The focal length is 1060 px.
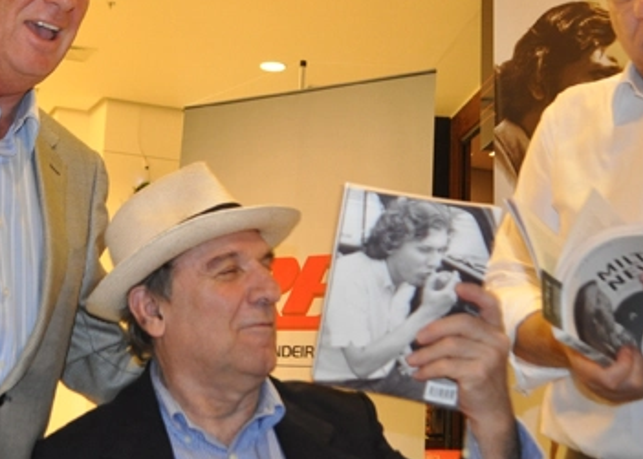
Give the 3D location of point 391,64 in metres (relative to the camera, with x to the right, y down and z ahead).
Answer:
(0.58, -1.37, 8.81)

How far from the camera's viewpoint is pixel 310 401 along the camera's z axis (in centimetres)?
227

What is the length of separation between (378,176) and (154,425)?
2.89 m

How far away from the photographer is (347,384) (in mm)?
1606

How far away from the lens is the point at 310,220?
4961 mm

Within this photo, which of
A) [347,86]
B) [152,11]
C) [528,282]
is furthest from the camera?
[152,11]

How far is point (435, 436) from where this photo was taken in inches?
381

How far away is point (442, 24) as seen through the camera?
7.78 meters

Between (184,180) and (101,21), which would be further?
(101,21)

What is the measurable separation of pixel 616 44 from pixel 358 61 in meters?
5.71

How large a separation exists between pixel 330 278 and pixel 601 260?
39 cm

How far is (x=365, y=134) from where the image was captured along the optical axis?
488cm

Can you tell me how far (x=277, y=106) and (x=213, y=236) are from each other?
3059mm

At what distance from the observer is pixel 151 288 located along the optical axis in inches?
88.1

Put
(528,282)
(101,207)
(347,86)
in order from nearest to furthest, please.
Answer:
(528,282)
(101,207)
(347,86)

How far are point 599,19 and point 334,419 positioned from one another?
5.11 feet

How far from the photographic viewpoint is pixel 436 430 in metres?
9.53

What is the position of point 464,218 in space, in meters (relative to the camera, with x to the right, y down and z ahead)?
(0.21, -0.02, 1.60)

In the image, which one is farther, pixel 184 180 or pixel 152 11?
pixel 152 11

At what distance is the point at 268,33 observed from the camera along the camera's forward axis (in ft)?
26.7

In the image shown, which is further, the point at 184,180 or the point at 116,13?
the point at 116,13

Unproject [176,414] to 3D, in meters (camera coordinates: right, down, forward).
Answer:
(-0.29, 0.37, 2.10)

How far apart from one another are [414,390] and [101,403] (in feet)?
3.02
